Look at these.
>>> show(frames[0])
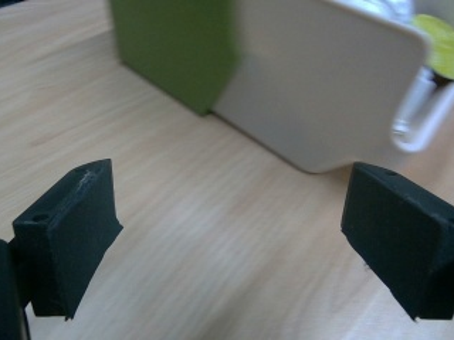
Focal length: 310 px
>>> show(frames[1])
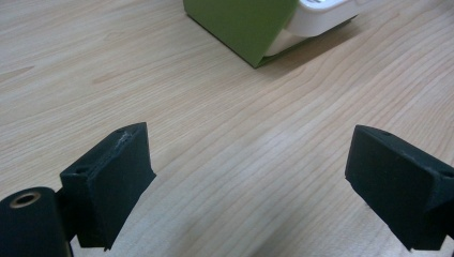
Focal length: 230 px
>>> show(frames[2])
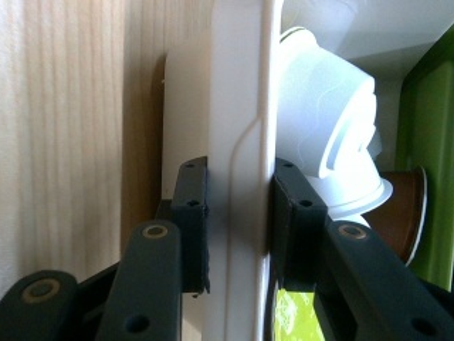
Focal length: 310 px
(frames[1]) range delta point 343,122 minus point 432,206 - 10.2 cm
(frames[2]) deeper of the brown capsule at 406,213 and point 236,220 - The brown capsule at 406,213
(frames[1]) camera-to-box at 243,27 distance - 17.9 cm
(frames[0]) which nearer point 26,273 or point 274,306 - Point 26,273
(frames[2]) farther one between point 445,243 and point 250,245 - Point 445,243
